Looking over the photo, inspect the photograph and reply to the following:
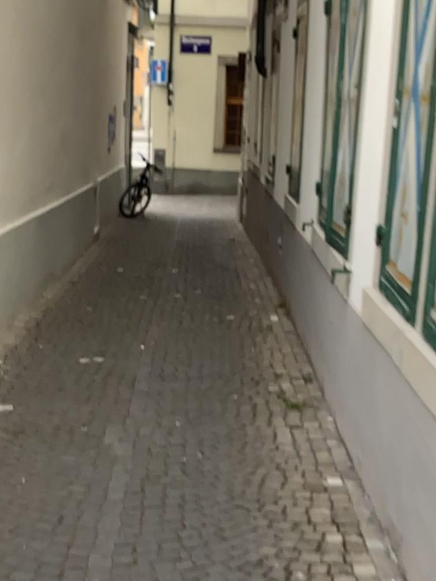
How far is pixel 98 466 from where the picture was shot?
14.2 feet

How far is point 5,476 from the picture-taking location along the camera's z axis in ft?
13.5

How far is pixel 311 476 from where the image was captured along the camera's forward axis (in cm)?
428

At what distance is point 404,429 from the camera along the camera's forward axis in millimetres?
3352

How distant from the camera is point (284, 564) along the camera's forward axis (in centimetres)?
338

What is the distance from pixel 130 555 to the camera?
3.45 metres
